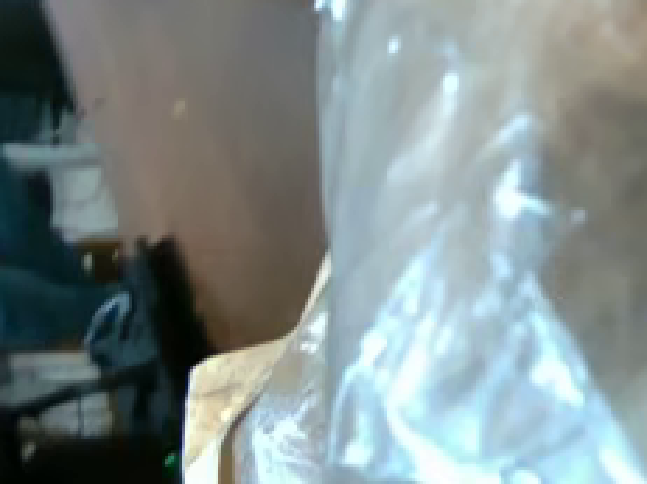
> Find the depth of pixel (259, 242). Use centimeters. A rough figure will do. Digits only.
44
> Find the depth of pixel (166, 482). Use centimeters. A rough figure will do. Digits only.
44
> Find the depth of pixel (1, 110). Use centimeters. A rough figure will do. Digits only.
363
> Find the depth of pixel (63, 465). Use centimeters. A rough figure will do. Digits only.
43
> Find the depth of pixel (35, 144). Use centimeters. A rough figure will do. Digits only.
368
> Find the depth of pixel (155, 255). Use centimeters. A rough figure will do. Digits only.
54
